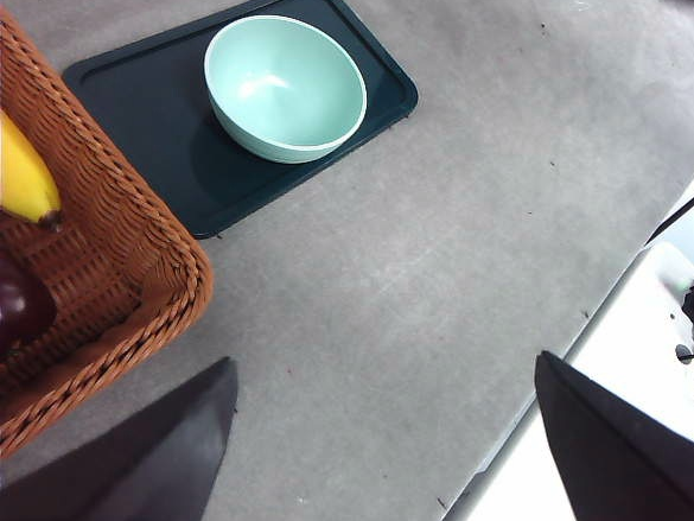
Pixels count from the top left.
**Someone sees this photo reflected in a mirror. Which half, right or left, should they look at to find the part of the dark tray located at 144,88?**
right

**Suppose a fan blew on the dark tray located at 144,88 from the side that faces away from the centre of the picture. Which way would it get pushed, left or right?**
right

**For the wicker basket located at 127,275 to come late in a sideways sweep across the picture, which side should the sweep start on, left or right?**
right

